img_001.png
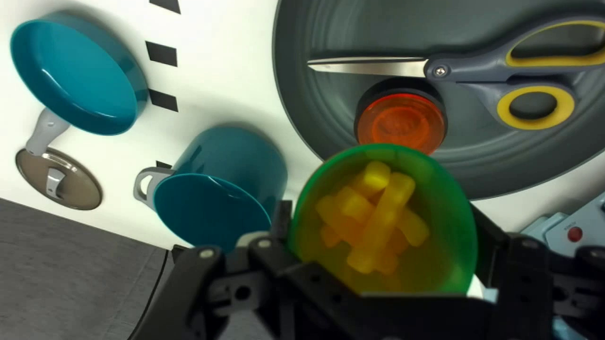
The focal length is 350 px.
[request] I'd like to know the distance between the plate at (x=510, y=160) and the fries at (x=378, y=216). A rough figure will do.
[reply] Somewhere around 0.19 metres.
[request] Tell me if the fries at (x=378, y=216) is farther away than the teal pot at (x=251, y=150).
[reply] no
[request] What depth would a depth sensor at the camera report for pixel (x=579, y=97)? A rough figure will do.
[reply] That's 0.25 metres.
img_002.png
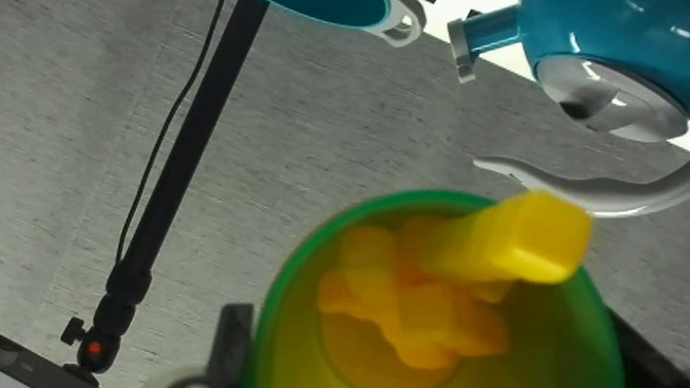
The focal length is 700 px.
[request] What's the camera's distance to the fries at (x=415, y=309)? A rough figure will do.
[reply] Roughly 0.17 metres from the viewpoint.
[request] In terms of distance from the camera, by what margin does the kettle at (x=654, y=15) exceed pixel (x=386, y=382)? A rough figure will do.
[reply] About 0.12 metres.
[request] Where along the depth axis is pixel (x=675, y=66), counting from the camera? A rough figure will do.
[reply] Looks like 0.30 metres.
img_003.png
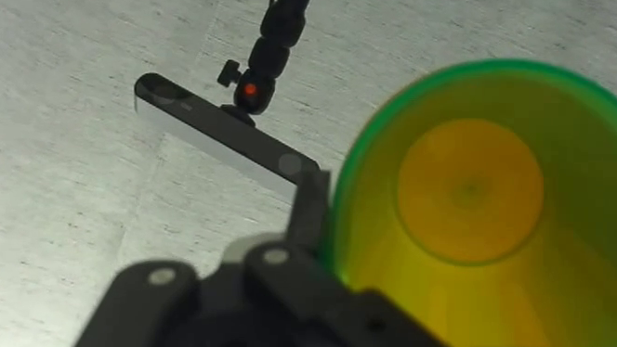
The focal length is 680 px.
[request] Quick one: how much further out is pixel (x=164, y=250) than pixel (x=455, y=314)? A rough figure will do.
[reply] About 1.02 metres further away.
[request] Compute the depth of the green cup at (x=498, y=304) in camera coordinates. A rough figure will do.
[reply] Around 0.17 metres.
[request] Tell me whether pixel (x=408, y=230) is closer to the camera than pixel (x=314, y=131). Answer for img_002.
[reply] yes
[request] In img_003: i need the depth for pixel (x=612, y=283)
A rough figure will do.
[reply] About 0.15 metres from the camera.
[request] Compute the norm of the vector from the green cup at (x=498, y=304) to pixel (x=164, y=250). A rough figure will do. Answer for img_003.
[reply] Best guess: 1.07 metres.
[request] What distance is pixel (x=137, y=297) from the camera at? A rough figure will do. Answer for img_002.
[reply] Looks like 0.59 metres.
